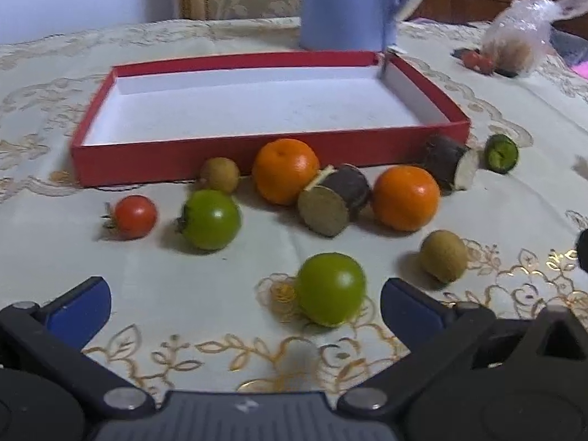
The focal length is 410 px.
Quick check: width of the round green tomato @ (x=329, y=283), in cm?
Just about 3 cm.
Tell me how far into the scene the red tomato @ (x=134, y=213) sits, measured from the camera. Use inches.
It's 9 in away.
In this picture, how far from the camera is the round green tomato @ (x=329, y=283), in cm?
Roughly 18 cm from the viewpoint.
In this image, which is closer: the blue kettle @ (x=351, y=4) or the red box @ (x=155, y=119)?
It looks like the red box is nearer.
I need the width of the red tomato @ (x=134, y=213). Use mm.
Around 26 mm, I'd say.
